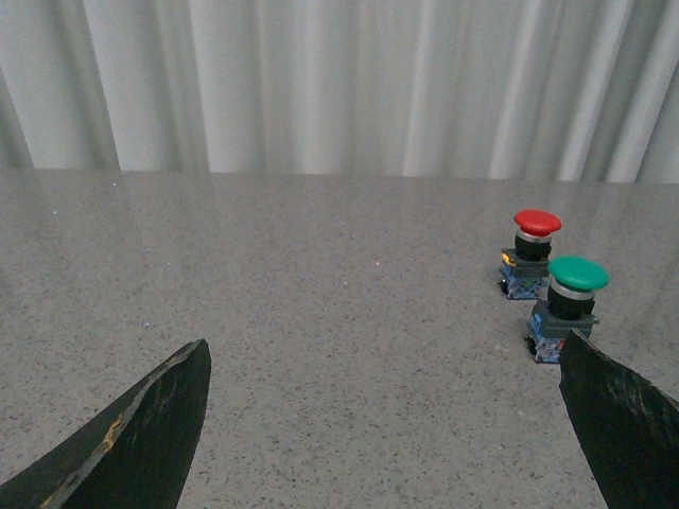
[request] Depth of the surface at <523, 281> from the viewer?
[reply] 37.6 cm or so.
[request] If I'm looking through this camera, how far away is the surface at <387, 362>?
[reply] Estimated at 31.2 cm.
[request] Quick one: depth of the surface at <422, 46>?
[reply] 59.2 cm.
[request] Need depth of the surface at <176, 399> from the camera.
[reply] Maybe 8.1 cm.
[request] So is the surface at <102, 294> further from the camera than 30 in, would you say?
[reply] No.
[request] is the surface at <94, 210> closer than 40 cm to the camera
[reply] No.
